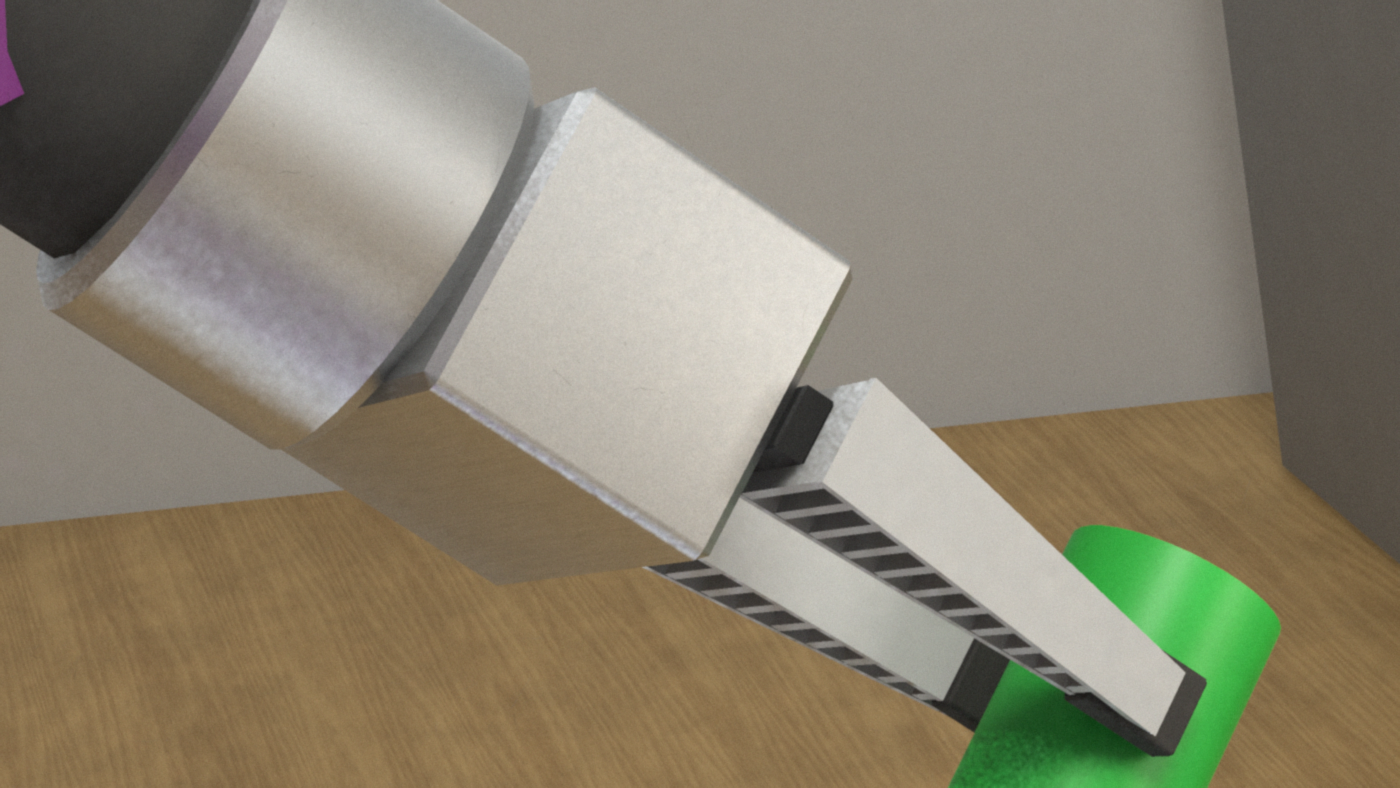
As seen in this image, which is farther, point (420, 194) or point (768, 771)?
point (768, 771)

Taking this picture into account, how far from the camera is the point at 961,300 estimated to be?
296.3cm

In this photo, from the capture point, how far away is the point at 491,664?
108.63 inches

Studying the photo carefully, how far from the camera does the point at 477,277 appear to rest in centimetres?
62.1

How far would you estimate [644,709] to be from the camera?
265.6 cm

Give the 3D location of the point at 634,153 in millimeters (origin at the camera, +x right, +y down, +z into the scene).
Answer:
(-10, -37, 631)

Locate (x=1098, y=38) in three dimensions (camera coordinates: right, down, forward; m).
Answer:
(0.276, -0.247, 2.873)

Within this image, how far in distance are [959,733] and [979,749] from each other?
1.864m

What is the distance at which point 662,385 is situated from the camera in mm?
630

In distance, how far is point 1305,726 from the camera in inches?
97.61

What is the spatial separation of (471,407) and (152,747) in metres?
2.151

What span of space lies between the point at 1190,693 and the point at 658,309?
4.66 inches

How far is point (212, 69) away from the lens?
61.8cm

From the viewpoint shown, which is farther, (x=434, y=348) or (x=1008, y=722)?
(x=1008, y=722)

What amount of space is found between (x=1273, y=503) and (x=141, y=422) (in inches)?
33.88

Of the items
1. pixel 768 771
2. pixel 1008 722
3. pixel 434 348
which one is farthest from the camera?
pixel 768 771

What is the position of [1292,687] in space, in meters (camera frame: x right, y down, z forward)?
(0.362, 0.179, 2.529)

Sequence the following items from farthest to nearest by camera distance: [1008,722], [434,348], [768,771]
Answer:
[768,771] > [1008,722] > [434,348]

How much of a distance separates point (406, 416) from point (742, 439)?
0.052 m

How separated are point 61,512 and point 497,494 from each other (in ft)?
8.266

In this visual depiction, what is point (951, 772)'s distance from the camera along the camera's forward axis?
2.503 m

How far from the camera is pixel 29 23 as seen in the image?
1.997ft
